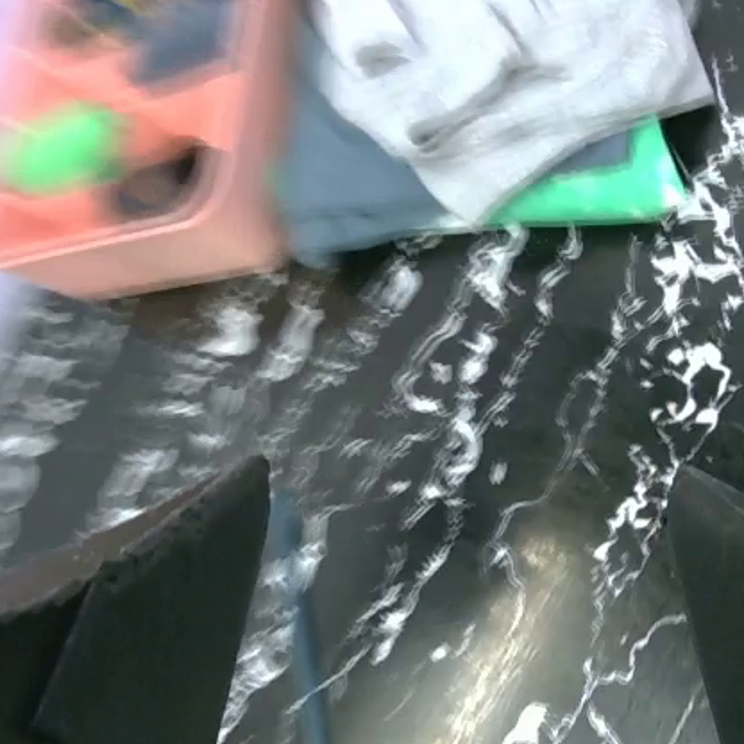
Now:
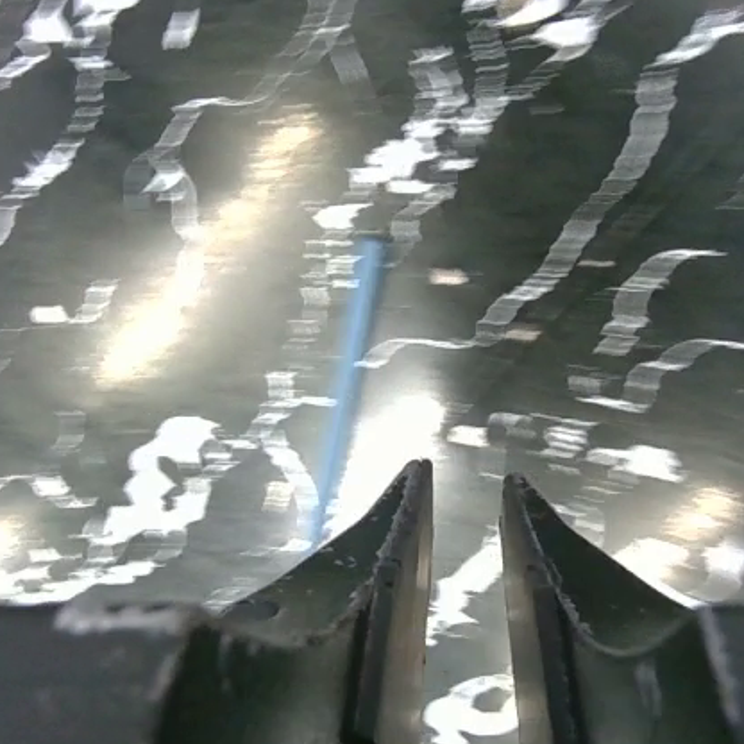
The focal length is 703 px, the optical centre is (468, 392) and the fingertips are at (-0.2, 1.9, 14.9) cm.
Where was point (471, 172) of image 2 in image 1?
[670, 506]
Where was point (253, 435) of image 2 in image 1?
[572, 713]
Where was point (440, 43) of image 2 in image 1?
[638, 442]
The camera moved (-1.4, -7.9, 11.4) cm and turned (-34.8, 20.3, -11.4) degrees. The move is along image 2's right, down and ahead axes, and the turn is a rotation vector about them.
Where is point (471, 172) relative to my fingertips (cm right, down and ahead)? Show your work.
Same point in image 1: (670, 506)
Lens distortion: small
Corrected for the turn = (670, 506) rotated by (34.8, -20.3, 11.4) degrees = (433, 72)
Shift in y = 72 − 172 = -100 px
Pixels from centre = 72 − 392 = -320 px
Depth = (focal length × move down − pixels from centre × move ahead) ÷ shift = (703 × (-7.9) − (-320) × 11.4) ÷ (-100) = (-5553.7 − (-3648)) ÷ (-100) = -1905.7 ÷ (-100) = 19.1 cm
Right of the camera = (x − centre x) × depth ÷ focal length = (471 − 468) × 19.1 ÷ 703 = 0.1 cm
Down from the camera = (y − centre y) × depth ÷ focal length = (172 − 392) × 19.1 ÷ 703 = -6.0 cm
From the fingertips = (right, down, depth) − fingertips = (0.1, -6.0, 19.1) − (-0.2, 1.9, 14.9) = (0.3, -7.9, 4.2) cm
Would closing now pinch that exact spot? no
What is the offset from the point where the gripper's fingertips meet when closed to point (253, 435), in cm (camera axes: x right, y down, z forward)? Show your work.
Same point in image 1: (572, 713)
Lens distortion: small
Corrected for the turn = (572, 713) rotated by (34.8, -20.3, 11.4) degrees = (296, 253)
Shift in y = 253 − 435 = -182 px
Pixels from centre = 253 − 392 = -139 px
Depth = (focal length × move down − pixels from centre × move ahead) ÷ shift = (703 × (-7.9) − (-139) × 11.4) ÷ (-182) = (-5553.7 − (-1584.6)) ÷ (-182) = -3969.1 ÷ (-182) = 21.8 cm
Right of the camera = (x − centre x) × depth ÷ focal length = (253 − 468) × 21.8 ÷ 703 = -6.7 cm
Down from the camera = (y − centre y) × depth ÷ focal length = (435 − 392) × 21.8 ÷ 703 = 1.3 cm
From the fingertips = (right, down, depth) − fingertips = (-6.7, 1.3, 21.8) − (-0.2, 1.9, 14.9) = (-6.5, -0.6, 6.9) cm
Would closing now pinch that exact spot? no
